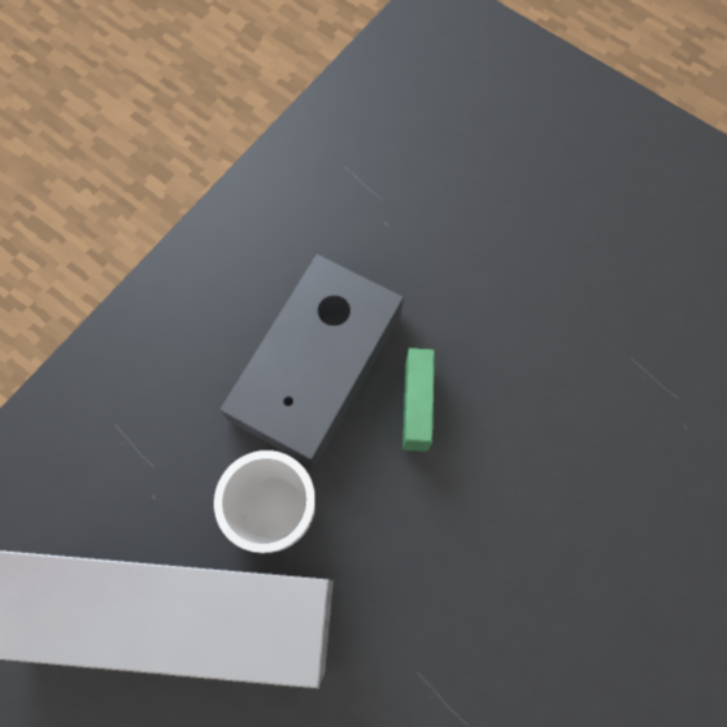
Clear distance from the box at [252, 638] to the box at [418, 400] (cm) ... 9.7
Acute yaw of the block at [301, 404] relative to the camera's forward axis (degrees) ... 28
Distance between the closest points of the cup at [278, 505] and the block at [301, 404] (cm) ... 0.7
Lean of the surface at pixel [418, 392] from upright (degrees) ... 90
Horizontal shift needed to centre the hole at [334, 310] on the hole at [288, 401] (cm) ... 7.0
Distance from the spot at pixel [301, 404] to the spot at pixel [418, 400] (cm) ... 7.6
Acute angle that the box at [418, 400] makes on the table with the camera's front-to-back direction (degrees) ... 2
